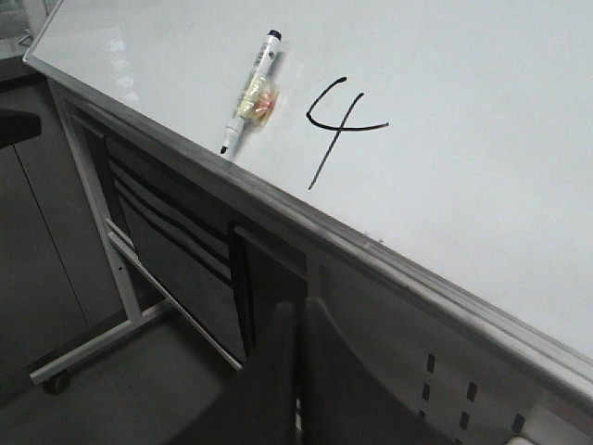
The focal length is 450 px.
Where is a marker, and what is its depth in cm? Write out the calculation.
Location: (266, 56)
Endpoints: (225, 151), (277, 31)
Size in the image = √((277 - 225)² + (151 - 31)²) = 131 px
True size ≈ 12.6 cm
Depth = focal length × true size / size in the image = 450 × 12.6 / 131 = 43.3 cm
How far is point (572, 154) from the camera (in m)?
0.284
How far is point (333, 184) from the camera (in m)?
0.375
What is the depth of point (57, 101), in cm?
95.2
